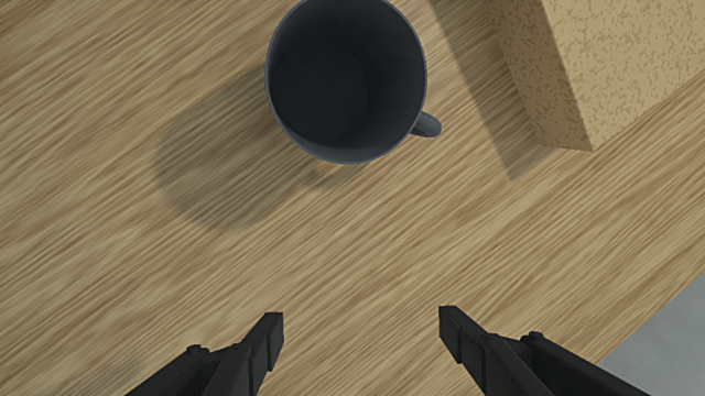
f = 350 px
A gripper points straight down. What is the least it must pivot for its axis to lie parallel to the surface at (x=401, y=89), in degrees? 3°.
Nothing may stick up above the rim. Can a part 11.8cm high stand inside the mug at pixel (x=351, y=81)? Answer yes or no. No.
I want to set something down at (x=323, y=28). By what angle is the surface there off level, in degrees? 85°.
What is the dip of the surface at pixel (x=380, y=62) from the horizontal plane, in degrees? 86°.
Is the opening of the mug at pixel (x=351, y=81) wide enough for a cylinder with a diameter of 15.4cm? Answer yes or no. No.
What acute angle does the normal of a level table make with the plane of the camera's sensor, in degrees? 70°.
